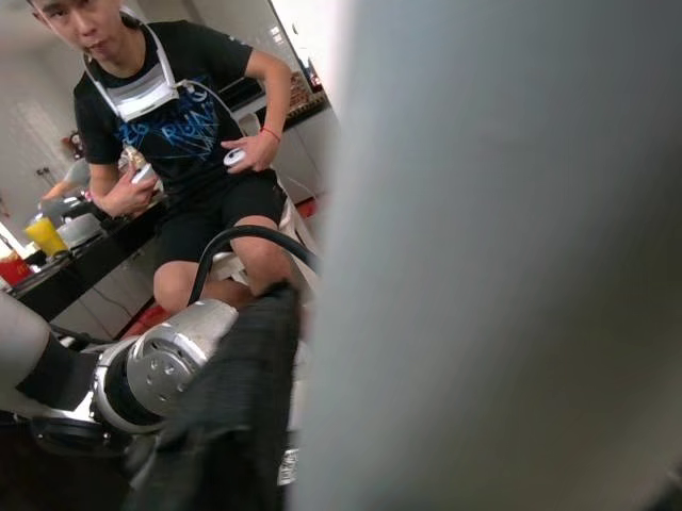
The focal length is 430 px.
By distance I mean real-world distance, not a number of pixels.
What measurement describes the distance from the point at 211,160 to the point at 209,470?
1.119 meters

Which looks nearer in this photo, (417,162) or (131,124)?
(417,162)

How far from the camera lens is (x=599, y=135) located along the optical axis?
0.075 meters

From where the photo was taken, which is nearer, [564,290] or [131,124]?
[564,290]

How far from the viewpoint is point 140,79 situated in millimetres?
1010

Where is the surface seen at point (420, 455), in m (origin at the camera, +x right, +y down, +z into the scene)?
(0.014, 0.039, 0.082)

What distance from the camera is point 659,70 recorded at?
7.4cm

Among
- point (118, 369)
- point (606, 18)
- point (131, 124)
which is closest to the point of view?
point (606, 18)

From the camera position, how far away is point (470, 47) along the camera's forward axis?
0.081 m

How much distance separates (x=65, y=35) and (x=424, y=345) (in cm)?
116.0

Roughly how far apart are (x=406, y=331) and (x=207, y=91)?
1114 mm

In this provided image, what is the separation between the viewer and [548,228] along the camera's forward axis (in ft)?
0.251

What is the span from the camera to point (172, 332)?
0.266 metres

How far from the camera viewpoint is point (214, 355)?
0.256 ft

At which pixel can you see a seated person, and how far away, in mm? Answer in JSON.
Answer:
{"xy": [180, 137], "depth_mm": 1067}

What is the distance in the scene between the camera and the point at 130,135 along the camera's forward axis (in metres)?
1.058

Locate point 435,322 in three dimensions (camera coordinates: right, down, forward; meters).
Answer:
(0.017, 0.014, 0.082)

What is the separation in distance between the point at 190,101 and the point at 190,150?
118 mm
